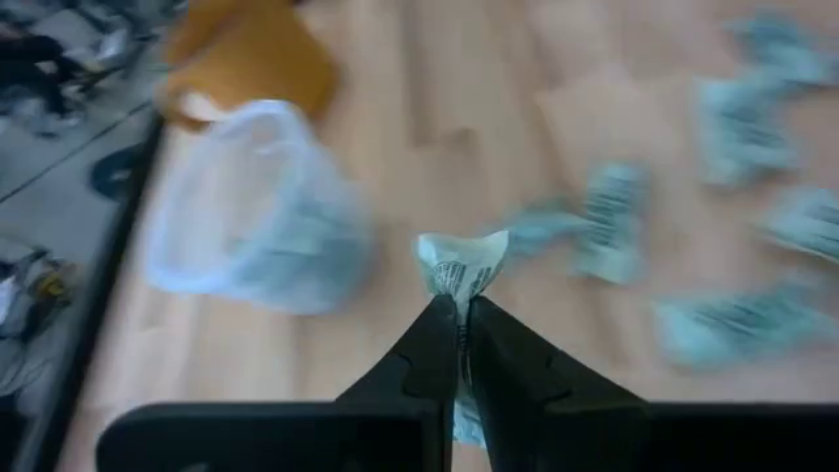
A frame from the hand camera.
Measured along its longest side, the pale green sachet at (607, 251) is about 0.053 m.
Width-wise, the pale green sachet at (607, 251) comes in at 0.024 m.
From the lens, the pale green sachet at (607, 251) is about 0.182 m away.
